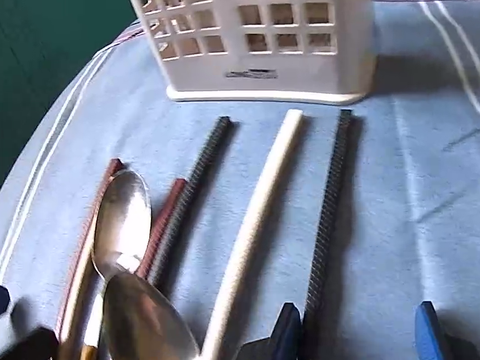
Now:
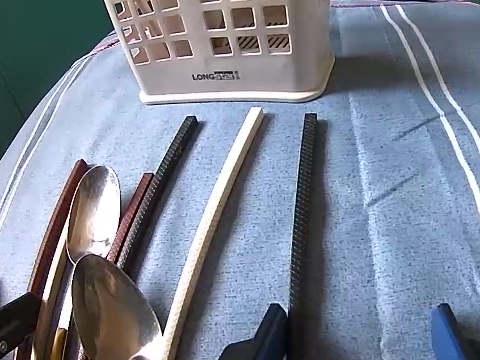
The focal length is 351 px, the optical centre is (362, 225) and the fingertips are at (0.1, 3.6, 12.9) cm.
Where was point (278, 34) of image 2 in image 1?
[322, 33]
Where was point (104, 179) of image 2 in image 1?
[131, 184]
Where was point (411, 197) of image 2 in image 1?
[460, 215]
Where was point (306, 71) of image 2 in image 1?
[350, 73]
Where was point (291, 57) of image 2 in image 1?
[335, 58]
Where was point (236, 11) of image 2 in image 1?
[274, 7]
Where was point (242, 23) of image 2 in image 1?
[281, 20]
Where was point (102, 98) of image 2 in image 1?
[127, 93]
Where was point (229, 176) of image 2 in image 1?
[269, 186]
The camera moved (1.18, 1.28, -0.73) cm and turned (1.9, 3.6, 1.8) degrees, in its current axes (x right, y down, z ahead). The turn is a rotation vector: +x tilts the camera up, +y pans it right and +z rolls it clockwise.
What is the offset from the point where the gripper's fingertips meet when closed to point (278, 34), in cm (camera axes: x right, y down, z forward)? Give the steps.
In image 1: (322, 33)
Lens distortion: too large to triangulate
Estimated depth ≈ 16.3 cm
Right of the camera ≈ -4.4 cm
Down from the camera ≈ -10.2 cm
Offset = (right, down, depth) - fingertips = (-4.4, -10.2, 16.3) - (0.1, 3.6, 12.9) = (-4.5, -13.8, 3.4) cm
Between the fingers? no
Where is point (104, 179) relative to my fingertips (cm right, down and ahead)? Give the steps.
In image 1: (131, 184)
Lens distortion: too large to triangulate
Estimated depth ≈ 14.3 cm
Right of the camera ≈ -13.3 cm
Down from the camera ≈ -2.4 cm
Offset = (right, down, depth) - fingertips = (-13.3, -2.4, 14.3) - (0.1, 3.6, 12.9) = (-13.4, -6.0, 1.4) cm
Between the fingers? no
